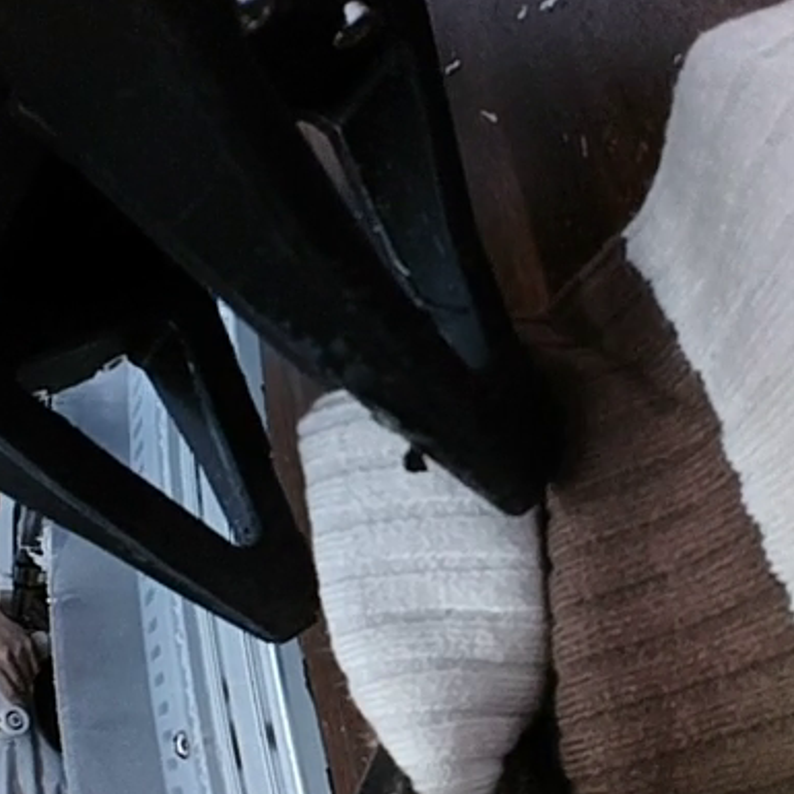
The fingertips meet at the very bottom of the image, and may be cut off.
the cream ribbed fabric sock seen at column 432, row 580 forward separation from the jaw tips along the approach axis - 0.6 centimeters
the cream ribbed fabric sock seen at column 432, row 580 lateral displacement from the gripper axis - left by 0.4 centimeters
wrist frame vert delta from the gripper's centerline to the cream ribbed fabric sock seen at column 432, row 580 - up by 3.2 centimeters
